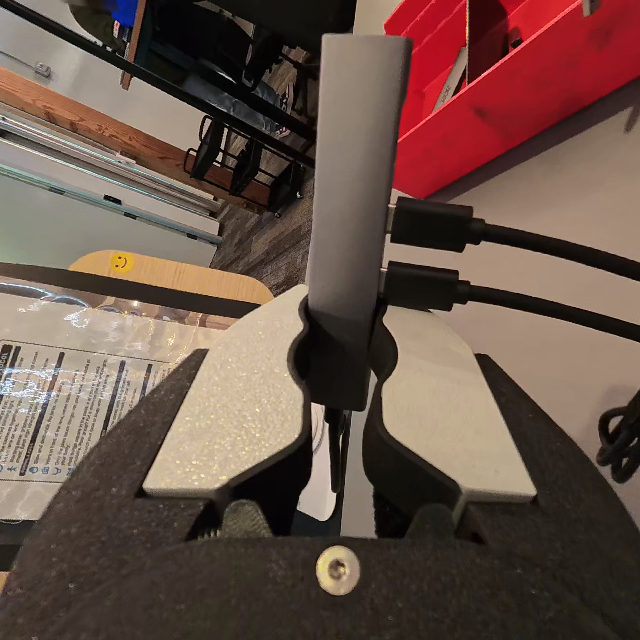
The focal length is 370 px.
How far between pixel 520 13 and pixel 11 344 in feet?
2.12

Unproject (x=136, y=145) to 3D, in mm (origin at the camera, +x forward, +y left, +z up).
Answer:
(2697, 1300, 1247)

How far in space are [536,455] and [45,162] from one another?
461.7 cm

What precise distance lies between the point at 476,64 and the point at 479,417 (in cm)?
39.5

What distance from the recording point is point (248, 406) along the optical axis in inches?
3.14

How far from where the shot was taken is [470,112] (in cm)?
31.9

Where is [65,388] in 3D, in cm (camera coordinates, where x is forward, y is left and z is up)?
(39.4, 25.6, -6.9)

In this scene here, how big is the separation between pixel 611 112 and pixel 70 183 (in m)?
4.39

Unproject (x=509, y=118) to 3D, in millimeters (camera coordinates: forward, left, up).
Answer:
(323, -175, 186)

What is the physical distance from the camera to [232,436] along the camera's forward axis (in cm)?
7.4

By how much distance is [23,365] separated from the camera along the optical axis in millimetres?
389

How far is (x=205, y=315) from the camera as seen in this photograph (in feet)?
1.45

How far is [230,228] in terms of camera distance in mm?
4153

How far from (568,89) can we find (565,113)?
2.8cm

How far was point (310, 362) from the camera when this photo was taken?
0.11 metres

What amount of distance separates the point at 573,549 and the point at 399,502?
0.098 ft

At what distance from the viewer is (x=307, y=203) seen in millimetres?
2525

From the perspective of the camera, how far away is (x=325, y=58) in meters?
0.09
